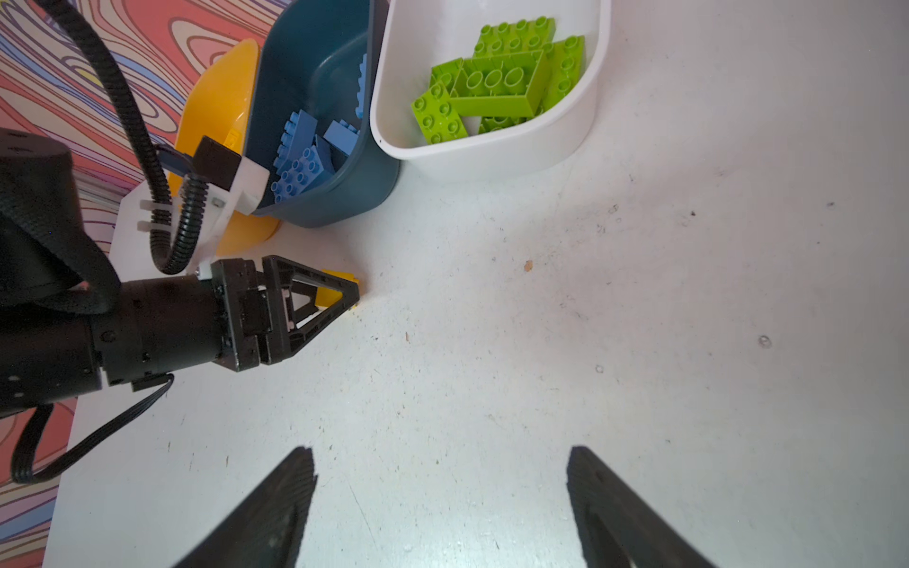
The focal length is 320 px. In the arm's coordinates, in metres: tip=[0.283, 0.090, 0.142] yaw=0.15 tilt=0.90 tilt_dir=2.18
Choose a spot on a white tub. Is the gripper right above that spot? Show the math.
White tub: at (431, 28)
Going straight down, the gripper lands at: (531, 425)
Gap right in the picture ≈ -0.055 m
Gap up in the picture ≈ 0.326 m
Picture right, in the arm's axes = (cos(yaw), sin(yaw)) = (cos(0.15), sin(0.15)) = (0.989, 0.149)
Picture up, in the arm's axes = (-sin(yaw), cos(yaw)) = (-0.149, 0.989)
Move = gap right × picture right + gap up × picture up = -0.055 × (0.989, 0.149) + 0.326 × (-0.149, 0.989) = (-0.103, 0.314) m
Target = tip + move = (0.283, 0.090) + (-0.103, 0.314) = (0.180, 0.404) m
Length of the move = √((-0.103)² + 0.314²) = 0.330 m
Lined up (within 0.02 m)? 0.330 ≥ 0.02, so no
